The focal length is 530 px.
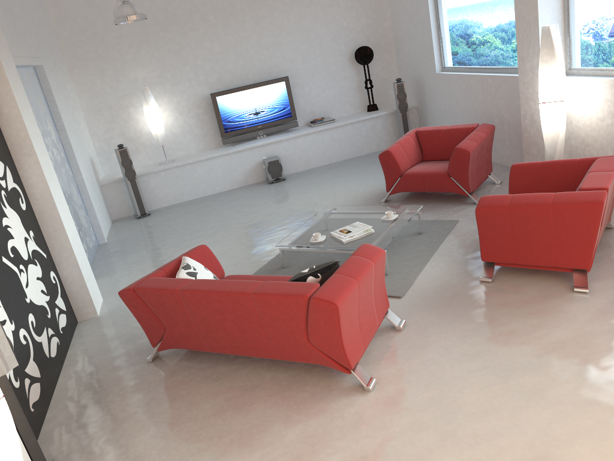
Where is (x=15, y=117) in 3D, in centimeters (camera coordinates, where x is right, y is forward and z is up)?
(-252, 460, 97)

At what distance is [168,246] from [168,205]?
2.12 metres

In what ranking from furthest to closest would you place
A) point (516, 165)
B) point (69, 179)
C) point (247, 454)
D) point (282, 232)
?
1. point (69, 179)
2. point (282, 232)
3. point (516, 165)
4. point (247, 454)

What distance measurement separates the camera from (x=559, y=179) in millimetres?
4663

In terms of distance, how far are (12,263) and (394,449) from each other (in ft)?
10.1

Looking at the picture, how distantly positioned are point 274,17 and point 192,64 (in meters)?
1.58

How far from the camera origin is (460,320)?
155 inches

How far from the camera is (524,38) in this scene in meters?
5.82

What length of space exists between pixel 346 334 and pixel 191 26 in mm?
7013

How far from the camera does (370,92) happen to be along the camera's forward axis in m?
9.74

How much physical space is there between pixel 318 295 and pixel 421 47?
6640 mm

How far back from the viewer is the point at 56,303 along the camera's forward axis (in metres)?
4.78

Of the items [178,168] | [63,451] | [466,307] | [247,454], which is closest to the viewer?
[247,454]

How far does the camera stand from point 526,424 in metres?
2.87

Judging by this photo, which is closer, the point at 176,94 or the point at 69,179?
the point at 69,179

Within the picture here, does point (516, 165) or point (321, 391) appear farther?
point (516, 165)

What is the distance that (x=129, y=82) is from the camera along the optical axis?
869 centimetres

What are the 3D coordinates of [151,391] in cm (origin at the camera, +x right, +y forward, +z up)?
(-114, 388, -117)

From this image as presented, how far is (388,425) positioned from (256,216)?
4.57m

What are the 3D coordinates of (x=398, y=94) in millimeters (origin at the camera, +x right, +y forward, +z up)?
(1530, 8900, 2273)

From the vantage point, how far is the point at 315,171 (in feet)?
29.4

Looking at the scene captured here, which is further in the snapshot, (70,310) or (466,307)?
(70,310)

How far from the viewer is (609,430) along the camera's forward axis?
2722 millimetres
